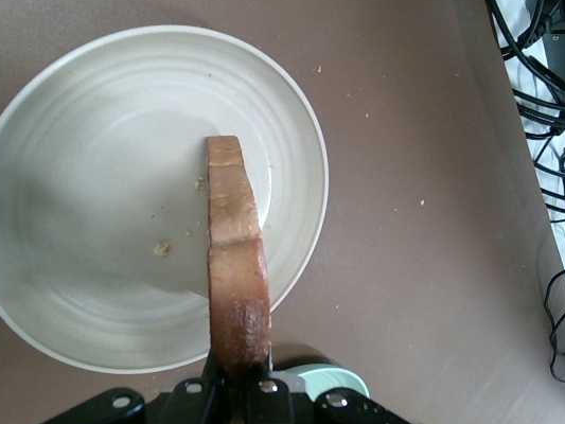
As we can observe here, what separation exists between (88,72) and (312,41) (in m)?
0.144

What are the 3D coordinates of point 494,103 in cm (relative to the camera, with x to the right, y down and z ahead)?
(20.8, -10.7, 40.7)

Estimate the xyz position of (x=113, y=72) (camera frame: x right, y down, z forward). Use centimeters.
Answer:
(-8.2, -6.8, 19.4)

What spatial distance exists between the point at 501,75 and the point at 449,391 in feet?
1.406

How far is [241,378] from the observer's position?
13.0 cm

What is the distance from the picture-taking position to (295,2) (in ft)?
0.822

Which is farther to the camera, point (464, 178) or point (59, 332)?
point (464, 178)

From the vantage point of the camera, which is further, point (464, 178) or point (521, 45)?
point (464, 178)

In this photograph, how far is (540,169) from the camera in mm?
514

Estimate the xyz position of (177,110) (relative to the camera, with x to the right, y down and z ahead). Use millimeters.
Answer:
(-59, -57, 225)

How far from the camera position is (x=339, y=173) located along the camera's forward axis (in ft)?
1.057

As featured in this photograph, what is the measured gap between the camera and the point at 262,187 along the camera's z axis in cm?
27.7

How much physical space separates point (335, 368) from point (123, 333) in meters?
0.194

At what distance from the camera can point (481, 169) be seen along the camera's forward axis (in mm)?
434

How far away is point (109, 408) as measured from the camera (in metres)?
0.105

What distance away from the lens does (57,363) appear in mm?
244

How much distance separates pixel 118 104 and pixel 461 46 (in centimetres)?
29.1

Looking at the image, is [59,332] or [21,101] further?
[59,332]

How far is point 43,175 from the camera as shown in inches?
7.74

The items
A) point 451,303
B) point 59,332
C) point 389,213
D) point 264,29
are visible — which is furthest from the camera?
point 451,303

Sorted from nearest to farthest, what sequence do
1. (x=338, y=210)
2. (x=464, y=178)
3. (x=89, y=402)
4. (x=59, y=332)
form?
(x=89, y=402) → (x=59, y=332) → (x=338, y=210) → (x=464, y=178)

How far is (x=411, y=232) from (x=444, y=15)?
19.3 centimetres

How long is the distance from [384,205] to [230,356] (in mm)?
265
